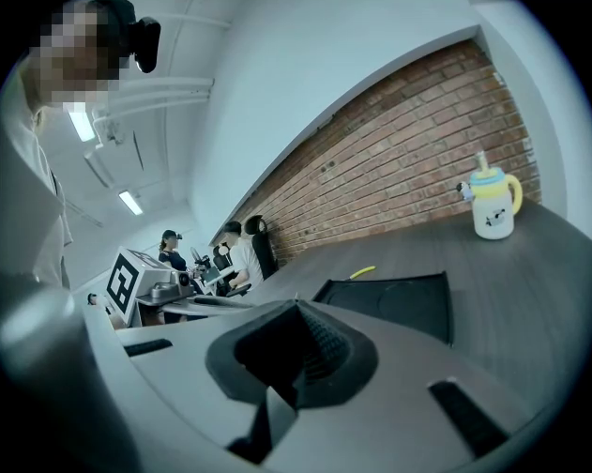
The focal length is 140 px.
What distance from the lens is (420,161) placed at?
47.4 cm

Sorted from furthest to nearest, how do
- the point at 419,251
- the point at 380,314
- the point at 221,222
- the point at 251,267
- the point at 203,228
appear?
the point at 203,228 > the point at 221,222 > the point at 251,267 > the point at 419,251 > the point at 380,314

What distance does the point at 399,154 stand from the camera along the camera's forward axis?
0.53m

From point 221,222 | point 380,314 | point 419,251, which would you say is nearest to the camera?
point 380,314

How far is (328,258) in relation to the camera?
656 millimetres

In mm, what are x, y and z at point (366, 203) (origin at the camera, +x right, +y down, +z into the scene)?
(399, -187, 743)

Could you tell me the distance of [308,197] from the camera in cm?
100.3

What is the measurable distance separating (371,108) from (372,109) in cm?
1.1

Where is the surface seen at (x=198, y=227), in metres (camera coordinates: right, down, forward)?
(-2.957, -0.252, 3.808)

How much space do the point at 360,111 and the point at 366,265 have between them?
2.434 feet

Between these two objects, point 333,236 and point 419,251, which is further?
point 333,236

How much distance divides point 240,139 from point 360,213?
1.15 meters

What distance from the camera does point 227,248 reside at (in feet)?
6.47

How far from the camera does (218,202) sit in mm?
1919

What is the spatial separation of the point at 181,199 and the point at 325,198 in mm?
4732

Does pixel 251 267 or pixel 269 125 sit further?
pixel 251 267

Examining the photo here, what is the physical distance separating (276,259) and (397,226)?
1312 millimetres

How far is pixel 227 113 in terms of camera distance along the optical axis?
996 mm

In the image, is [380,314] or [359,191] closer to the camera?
[380,314]

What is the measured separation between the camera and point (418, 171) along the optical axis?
498 mm

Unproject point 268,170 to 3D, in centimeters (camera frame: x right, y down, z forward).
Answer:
(-20.9, -50.7, 101.4)

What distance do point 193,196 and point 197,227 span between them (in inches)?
47.75

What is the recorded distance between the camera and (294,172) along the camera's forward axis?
983mm
